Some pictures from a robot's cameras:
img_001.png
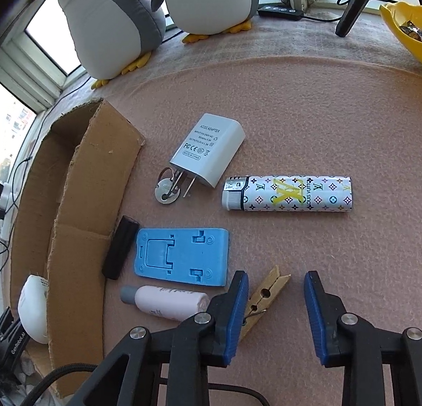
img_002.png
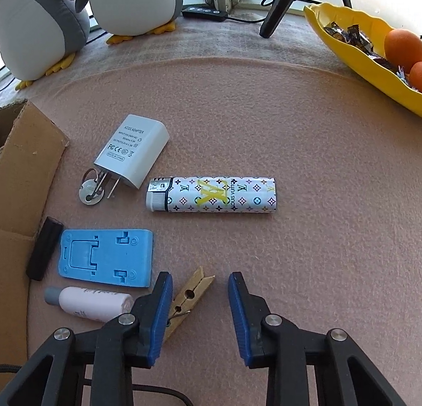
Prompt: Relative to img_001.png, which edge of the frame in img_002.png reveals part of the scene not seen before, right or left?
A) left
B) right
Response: B

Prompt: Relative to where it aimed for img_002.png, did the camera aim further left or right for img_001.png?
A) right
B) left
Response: B

